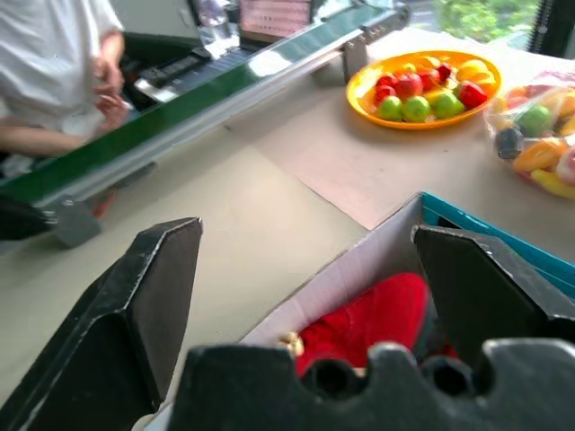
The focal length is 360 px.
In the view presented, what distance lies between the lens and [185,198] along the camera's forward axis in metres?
0.449

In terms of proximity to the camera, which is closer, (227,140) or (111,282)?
(111,282)

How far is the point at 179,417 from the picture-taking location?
0.042 metres

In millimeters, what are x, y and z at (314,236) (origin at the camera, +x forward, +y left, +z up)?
(358, -32, -21)

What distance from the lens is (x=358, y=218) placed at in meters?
0.369

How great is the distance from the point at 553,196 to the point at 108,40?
0.956 metres

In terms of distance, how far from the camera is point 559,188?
0.996 ft

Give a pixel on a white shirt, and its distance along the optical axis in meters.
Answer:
(53, 72), 0.845 meters

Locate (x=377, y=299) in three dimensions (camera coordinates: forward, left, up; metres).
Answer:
(0.250, -0.067, -0.059)

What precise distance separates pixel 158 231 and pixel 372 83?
1.691ft

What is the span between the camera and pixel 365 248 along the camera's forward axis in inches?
10.09

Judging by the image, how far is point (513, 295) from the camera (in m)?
0.063

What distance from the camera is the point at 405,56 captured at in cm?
51.9

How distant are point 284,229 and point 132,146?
0.783ft

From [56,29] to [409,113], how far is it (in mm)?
855

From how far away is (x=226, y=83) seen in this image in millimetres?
500

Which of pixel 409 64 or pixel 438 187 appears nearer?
pixel 438 187

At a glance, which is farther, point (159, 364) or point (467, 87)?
point (467, 87)
